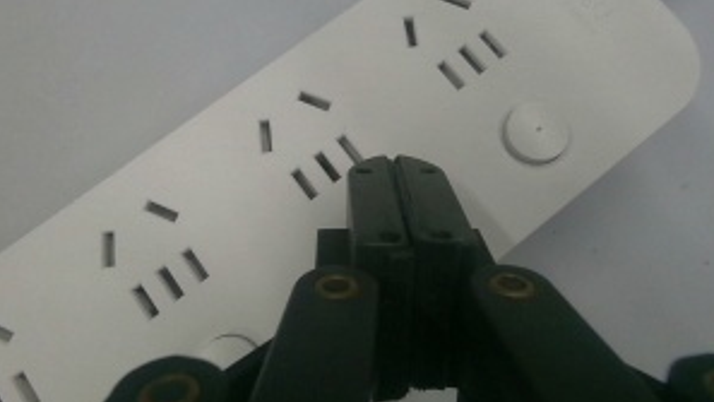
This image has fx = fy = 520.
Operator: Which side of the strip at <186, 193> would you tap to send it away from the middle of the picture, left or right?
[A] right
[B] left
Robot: A
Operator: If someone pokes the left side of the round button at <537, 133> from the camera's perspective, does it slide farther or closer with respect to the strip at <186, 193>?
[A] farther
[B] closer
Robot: A
